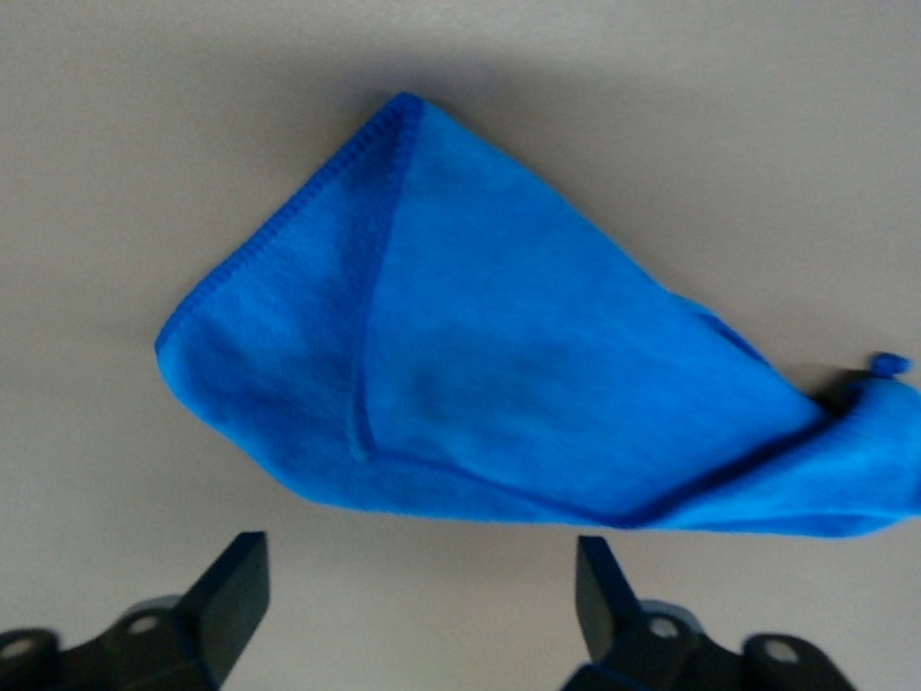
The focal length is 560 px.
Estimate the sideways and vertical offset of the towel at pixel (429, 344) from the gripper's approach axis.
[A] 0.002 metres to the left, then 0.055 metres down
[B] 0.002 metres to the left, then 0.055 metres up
B
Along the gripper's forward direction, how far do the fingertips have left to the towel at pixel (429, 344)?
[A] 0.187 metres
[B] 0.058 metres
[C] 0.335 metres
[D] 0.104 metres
B
